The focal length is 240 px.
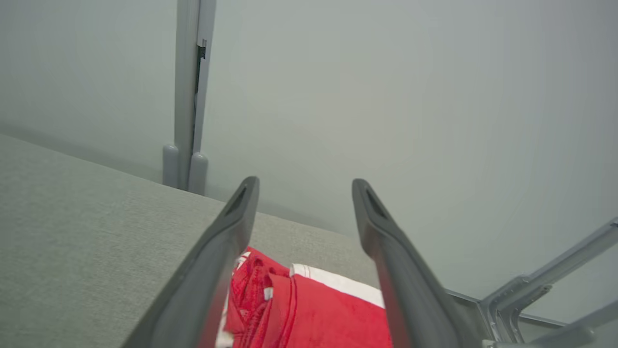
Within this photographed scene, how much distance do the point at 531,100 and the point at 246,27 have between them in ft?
1.834

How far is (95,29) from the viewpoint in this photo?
1.404 ft

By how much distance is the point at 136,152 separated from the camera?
0.585 m

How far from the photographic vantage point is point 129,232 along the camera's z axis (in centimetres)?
24.7

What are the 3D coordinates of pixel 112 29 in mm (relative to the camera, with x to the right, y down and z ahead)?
(-365, -263, 427)

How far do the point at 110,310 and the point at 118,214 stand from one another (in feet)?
0.360

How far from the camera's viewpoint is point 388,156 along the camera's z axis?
0.554 metres

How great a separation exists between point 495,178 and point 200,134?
2.318ft

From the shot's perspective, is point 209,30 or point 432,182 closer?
point 209,30

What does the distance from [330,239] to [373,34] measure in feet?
1.172

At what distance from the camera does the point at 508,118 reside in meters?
0.474

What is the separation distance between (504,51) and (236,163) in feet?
1.943

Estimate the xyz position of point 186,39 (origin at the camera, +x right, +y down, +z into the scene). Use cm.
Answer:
(-22.5, -24.3, 43.5)

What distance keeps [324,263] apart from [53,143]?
748mm

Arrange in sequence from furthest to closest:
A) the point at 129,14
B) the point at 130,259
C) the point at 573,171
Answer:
the point at 573,171, the point at 129,14, the point at 130,259

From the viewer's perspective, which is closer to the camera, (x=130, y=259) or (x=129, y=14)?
(x=130, y=259)

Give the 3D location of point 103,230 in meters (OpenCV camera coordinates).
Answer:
(-0.210, 0.062, 0.237)

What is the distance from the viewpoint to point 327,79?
46.1cm

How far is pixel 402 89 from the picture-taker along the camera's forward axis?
0.464 m

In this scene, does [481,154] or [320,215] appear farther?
[320,215]

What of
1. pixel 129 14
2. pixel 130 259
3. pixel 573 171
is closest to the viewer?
pixel 130 259

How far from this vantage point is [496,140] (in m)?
0.504

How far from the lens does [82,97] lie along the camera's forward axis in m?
0.508
